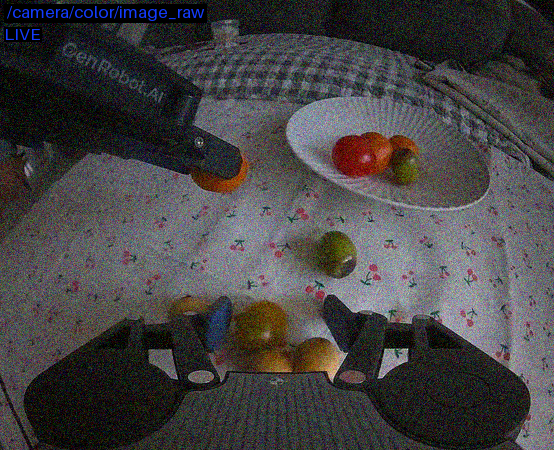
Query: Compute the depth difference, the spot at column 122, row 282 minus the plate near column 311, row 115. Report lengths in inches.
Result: Approx. -3.2 in
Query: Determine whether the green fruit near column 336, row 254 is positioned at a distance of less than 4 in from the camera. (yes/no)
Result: No
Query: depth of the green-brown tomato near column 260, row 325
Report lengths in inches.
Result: Approx. 5.3 in
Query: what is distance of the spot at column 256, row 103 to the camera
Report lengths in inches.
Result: Approx. 14.5 in
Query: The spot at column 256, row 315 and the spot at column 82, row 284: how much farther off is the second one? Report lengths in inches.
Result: Approx. 1.6 in
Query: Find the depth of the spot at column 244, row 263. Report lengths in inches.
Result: Approx. 7.3 in
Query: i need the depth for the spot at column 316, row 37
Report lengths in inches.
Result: Approx. 23.5 in
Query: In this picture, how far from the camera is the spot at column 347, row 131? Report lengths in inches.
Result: Approx. 10.6 in
